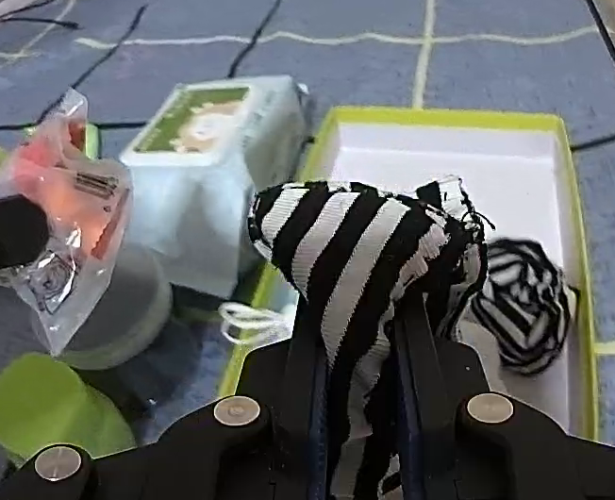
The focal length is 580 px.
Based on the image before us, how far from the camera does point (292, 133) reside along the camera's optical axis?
1.201 feet

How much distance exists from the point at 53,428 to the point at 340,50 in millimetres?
400

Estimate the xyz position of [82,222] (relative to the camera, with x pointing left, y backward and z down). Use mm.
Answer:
(60, -147, -6)

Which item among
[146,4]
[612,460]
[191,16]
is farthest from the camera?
[146,4]

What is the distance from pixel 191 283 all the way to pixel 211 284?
0.012 meters

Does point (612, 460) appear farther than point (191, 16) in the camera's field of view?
No

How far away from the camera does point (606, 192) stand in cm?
31.7

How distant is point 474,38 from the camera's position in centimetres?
47.5

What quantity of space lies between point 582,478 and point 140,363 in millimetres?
238

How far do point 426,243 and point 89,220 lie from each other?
8.9 cm

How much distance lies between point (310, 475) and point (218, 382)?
0.215 metres

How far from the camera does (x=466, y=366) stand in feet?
0.314

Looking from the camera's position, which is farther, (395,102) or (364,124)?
(395,102)

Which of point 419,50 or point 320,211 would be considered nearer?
point 320,211

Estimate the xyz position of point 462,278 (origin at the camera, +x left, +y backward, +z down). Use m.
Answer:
(-0.031, -0.113, 0.006)

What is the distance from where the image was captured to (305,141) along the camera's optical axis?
1.294ft

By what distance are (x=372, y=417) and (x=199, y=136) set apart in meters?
0.238

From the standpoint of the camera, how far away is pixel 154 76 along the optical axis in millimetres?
512

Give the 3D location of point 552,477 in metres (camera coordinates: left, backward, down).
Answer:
(-0.031, -0.067, 0.031)

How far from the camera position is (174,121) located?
0.329 meters

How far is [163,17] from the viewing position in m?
0.602

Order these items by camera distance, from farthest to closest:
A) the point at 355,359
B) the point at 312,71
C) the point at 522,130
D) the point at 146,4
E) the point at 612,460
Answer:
the point at 146,4
the point at 312,71
the point at 522,130
the point at 355,359
the point at 612,460

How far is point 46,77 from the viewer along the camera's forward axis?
0.548 meters
